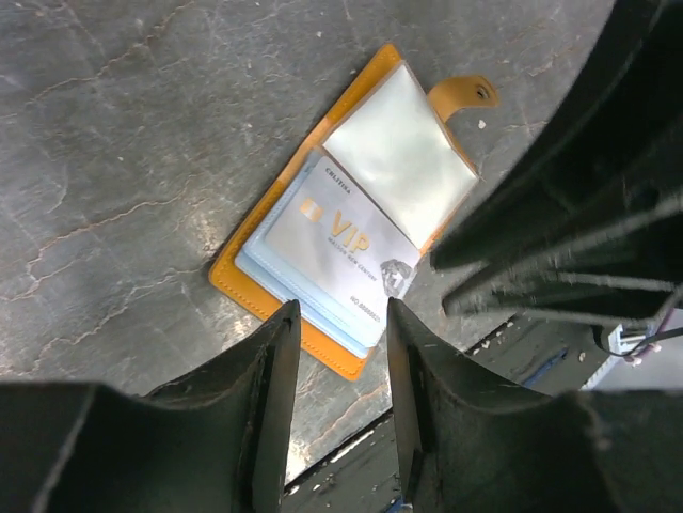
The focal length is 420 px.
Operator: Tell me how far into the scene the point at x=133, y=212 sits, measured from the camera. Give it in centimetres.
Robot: 17.1
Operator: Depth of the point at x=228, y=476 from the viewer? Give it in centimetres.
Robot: 6.2
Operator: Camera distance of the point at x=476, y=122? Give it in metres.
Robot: 0.289
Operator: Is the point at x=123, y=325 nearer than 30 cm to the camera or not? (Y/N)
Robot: Y.
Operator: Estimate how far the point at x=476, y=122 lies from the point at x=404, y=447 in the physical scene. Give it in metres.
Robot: 0.244
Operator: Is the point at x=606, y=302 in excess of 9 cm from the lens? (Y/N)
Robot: Y.
